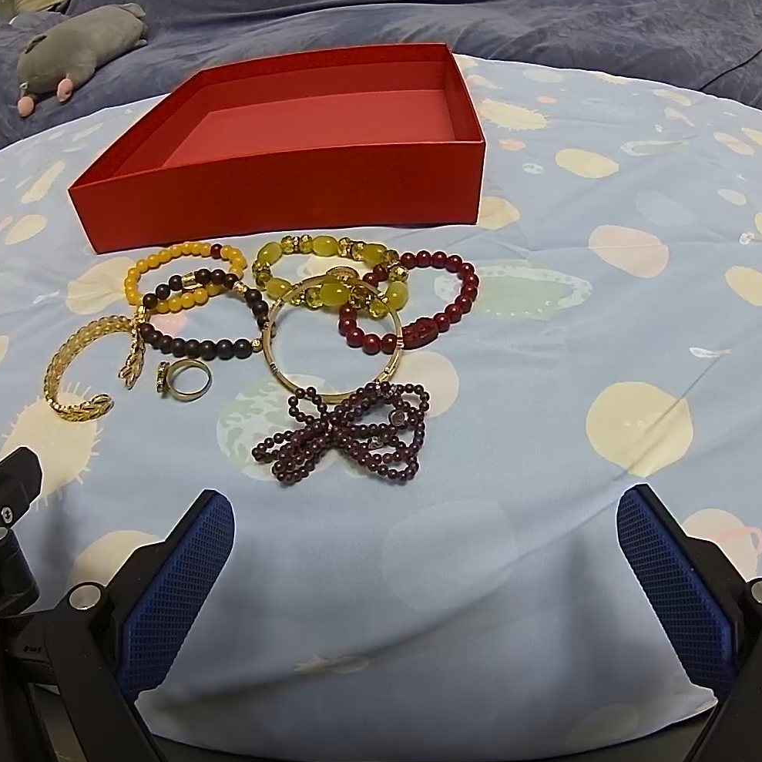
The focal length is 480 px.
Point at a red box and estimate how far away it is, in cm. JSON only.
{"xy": [229, 120], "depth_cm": 37.4}
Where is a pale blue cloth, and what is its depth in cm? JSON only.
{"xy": [755, 343], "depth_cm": 19.8}
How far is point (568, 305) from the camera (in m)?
0.214
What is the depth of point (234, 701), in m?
0.108
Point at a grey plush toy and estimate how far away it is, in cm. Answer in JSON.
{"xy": [70, 55], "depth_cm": 72.1}
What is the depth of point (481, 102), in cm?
37.4
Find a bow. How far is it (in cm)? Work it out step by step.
Location: (297, 451)
Edges: (274, 434), (424, 430)
Size in the image = √((424 - 274)² + (434 - 430)²) = 150 px
Physical size ≈ 5.3 cm
Depth = focal length · physical size / size in the image = 480 · 5.3 / 150 = 17.0 cm
